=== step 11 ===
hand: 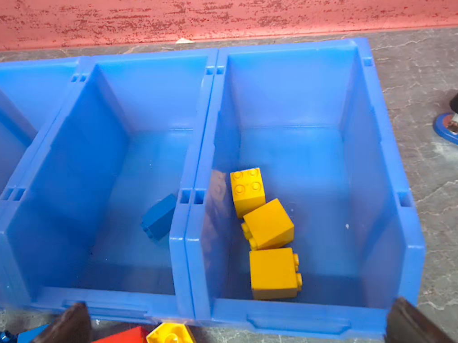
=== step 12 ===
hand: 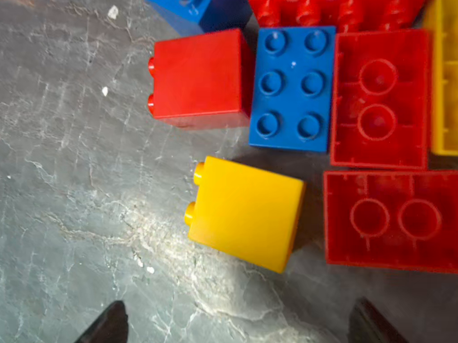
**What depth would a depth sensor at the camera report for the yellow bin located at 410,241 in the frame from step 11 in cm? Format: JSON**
{"answer_cm": 18.6}

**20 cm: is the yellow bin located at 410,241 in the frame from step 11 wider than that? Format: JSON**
{"answer": false}

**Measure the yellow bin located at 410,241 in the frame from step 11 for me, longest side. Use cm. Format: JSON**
{"answer_cm": 24.5}

